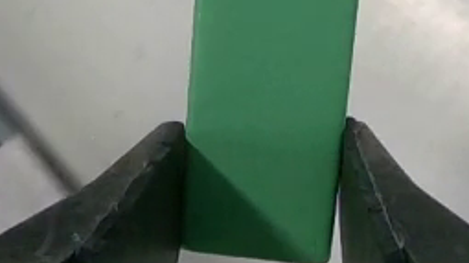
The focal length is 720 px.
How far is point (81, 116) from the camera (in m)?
0.451
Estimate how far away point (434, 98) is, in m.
0.371
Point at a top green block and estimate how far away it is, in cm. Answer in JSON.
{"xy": [274, 10], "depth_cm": 13.5}
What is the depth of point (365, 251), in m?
0.084
